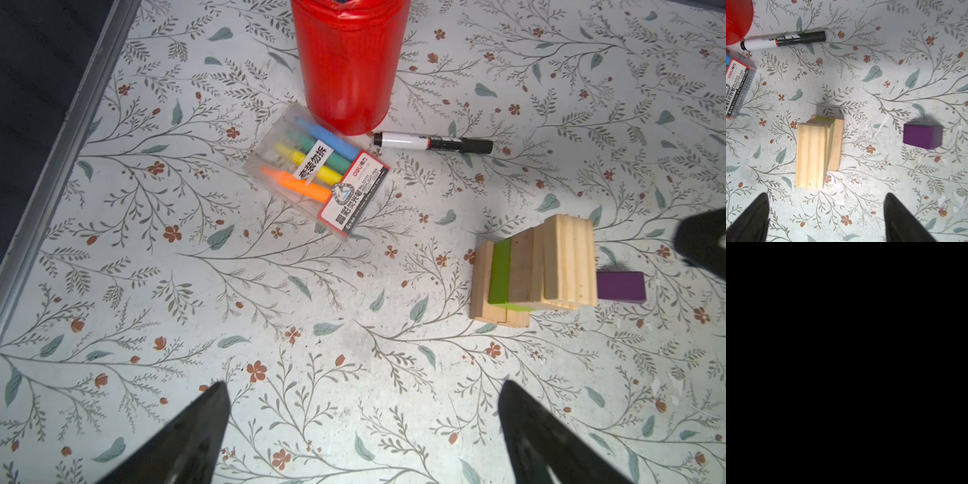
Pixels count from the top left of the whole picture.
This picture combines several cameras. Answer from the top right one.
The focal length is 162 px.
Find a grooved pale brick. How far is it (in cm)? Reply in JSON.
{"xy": [813, 151], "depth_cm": 16.0}
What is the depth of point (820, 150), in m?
0.160
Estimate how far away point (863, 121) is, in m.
0.267
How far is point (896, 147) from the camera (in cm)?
26.2
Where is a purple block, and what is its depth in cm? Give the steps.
Position in the image: (923, 135)
Edge pixels: (922, 147), (923, 124)
Apparent size = sqrt((923 - 922)^2 + (147 - 124)^2) = 23 px
Actual size ≈ 3.2 cm
Depth = focal length * actual size / apparent size = 162 * 3.2 / 23 = 22.5 cm
